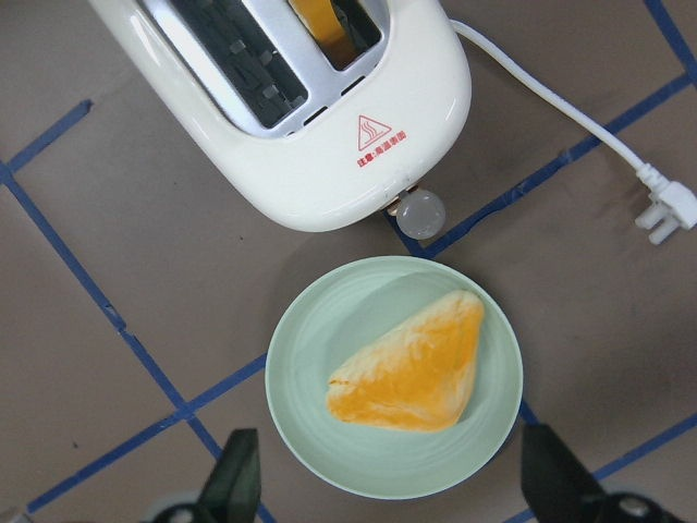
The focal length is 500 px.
Which one is more in the foreground, point (182, 193) or point (447, 28)? Answer in a sentence.
It's point (447, 28).

For point (66, 339) and point (308, 149), which is farther from the camera? Answer in a sentence.
It would be point (66, 339).

depth check: point (58, 210) beyond point (636, 502)? Reply YES or NO.
YES

the depth at point (537, 469) in inches? Tell me briefly.
Roughly 5.4 in.

